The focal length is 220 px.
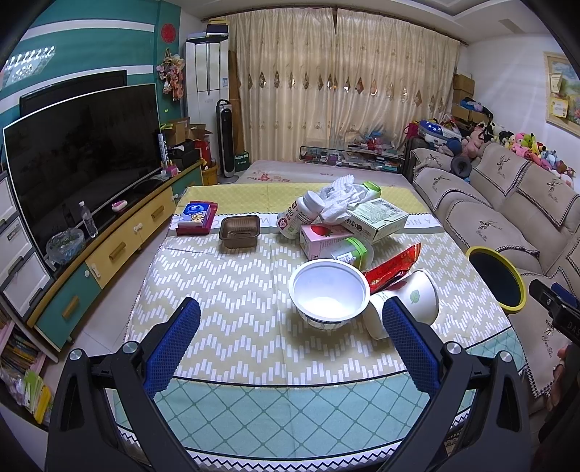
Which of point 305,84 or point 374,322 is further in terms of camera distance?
point 305,84

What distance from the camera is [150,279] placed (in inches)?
12.05

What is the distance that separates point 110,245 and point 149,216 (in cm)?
42.6

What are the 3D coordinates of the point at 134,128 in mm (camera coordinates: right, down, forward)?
(-1272, -917, 1355)

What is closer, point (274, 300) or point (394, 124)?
point (274, 300)

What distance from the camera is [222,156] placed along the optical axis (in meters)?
2.387

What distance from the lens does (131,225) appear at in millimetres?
1265

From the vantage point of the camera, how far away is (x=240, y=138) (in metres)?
2.665

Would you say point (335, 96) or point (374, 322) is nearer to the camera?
point (374, 322)

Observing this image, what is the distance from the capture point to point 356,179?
2.129 metres

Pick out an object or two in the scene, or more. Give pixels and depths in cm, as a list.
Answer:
- yellow-and-white zigzag worktop (232, 290): 30.5 cm

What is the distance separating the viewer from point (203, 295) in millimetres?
297

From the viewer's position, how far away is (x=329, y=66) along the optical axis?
2.134 meters

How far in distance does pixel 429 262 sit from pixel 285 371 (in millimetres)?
320

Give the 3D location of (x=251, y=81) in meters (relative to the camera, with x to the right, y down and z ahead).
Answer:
(-0.467, -2.029, 2.329)

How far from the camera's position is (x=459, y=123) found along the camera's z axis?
1800 millimetres

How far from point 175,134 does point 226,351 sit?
210.8cm

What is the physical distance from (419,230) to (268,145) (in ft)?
8.997
